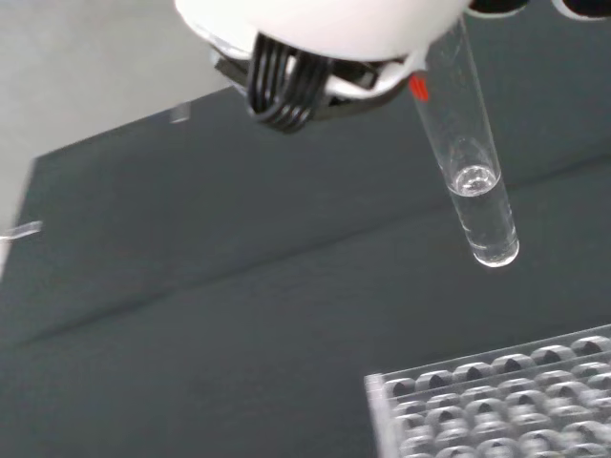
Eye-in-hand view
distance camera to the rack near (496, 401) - 41 centimetres.
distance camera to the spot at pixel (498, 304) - 47 centimetres.
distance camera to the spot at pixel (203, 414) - 50 centimetres.
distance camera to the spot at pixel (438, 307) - 49 centimetres.
